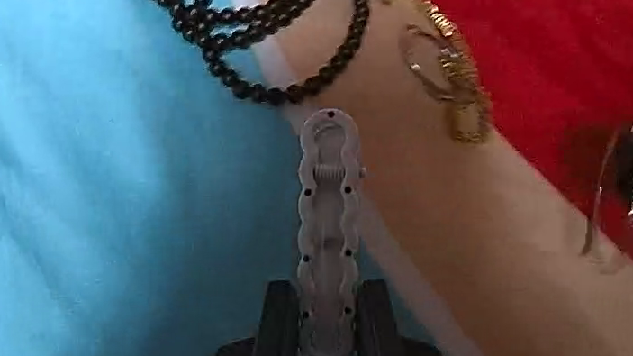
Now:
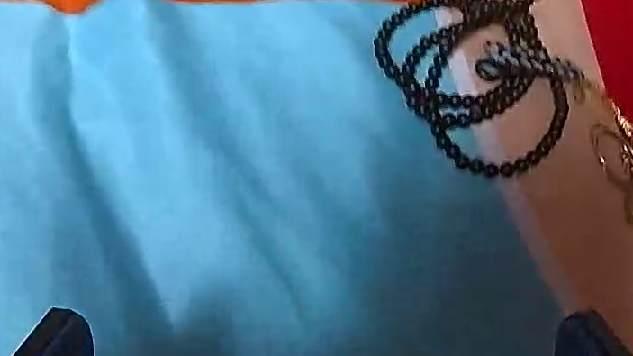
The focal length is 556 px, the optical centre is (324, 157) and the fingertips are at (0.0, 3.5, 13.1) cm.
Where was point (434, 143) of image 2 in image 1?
[207, 72]
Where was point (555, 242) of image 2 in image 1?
[361, 174]
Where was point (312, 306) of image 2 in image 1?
[79, 297]
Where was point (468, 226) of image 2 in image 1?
[254, 169]
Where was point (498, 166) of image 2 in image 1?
[284, 90]
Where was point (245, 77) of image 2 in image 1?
out of view
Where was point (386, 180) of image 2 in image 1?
[157, 128]
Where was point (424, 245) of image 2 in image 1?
[205, 201]
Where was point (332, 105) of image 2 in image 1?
[90, 44]
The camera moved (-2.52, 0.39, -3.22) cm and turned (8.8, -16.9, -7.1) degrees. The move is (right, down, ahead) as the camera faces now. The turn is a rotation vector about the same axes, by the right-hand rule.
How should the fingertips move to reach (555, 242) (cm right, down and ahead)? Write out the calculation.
Same point in image 1: (361, 174)
Lens distortion: too large to triangulate
Depth ~ 18.2 cm
Right of the camera ~ 8.1 cm
Down from the camera ~ 3.0 cm
From the fingertips = (right, down, depth) - fingertips = (8.1, 3.0, 18.2) - (0.0, 3.5, 13.1) = (8.1, -0.5, 5.1) cm
If I closed now, would that point be between the fingertips? no
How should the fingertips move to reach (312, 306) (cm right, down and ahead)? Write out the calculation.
Same point in image 1: (79, 297)
Lens distortion: too large to triangulate
Depth ~ 16.9 cm
Right of the camera ~ -0.4 cm
Down from the camera ~ 4.7 cm
From the fingertips = (right, down, depth) - fingertips = (-0.4, 4.7, 16.9) - (0.0, 3.5, 13.1) = (-0.4, 1.2, 3.8) cm
If I closed now, would that point be between the fingertips? no
